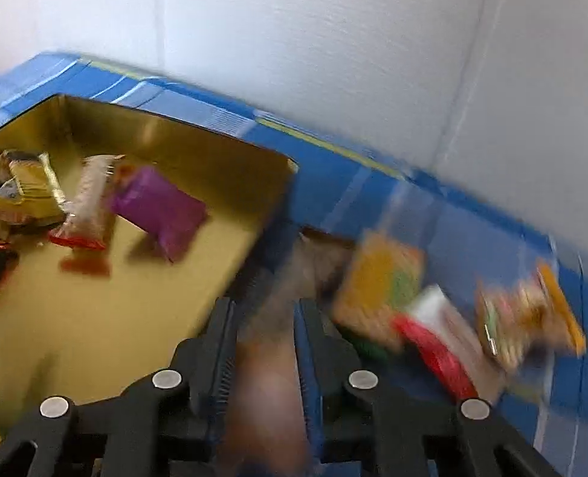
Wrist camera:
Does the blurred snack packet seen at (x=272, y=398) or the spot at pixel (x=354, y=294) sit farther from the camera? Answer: the spot at pixel (x=354, y=294)
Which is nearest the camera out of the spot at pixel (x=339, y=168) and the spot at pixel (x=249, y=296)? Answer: the spot at pixel (x=249, y=296)
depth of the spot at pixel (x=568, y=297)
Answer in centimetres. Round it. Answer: roughly 27 cm
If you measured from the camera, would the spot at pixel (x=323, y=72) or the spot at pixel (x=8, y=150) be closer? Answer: the spot at pixel (x=8, y=150)
